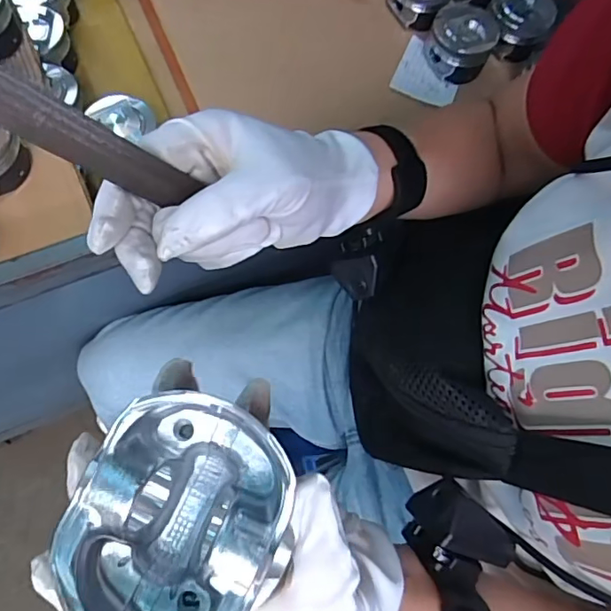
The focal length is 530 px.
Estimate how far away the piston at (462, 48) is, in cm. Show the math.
Endpoints: (477, 7), (441, 78)
Real span ≈ 10.5 cm
Apparent span = √((477 - 441)² + (78 - 7)²) = 80 px
Depth = focal length × real span / apparent span = 530 × 10.5 / 80 = 69.6 cm
